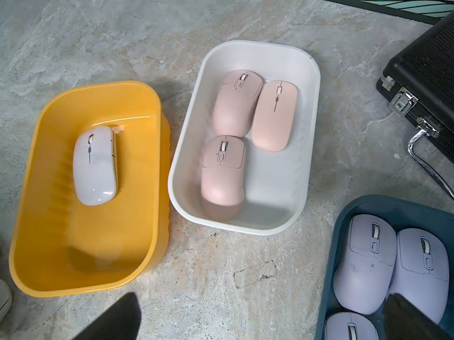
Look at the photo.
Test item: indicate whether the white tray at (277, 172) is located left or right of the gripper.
right

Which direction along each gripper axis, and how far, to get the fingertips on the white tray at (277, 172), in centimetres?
3.0 right; 7.6 down; 25.8 forward

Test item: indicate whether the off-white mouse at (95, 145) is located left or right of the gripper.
left

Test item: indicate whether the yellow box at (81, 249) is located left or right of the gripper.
left

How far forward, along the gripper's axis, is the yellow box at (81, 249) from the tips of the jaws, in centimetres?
18.9

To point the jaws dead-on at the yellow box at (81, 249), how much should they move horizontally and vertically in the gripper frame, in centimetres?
24.0 left; 15.1 down

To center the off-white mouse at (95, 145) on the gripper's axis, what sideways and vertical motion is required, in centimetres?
24.1 left; 4.4 down

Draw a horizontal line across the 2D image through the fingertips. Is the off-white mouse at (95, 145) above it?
yes

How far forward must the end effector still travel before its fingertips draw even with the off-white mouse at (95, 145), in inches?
10.9

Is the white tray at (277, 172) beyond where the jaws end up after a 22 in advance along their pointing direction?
no

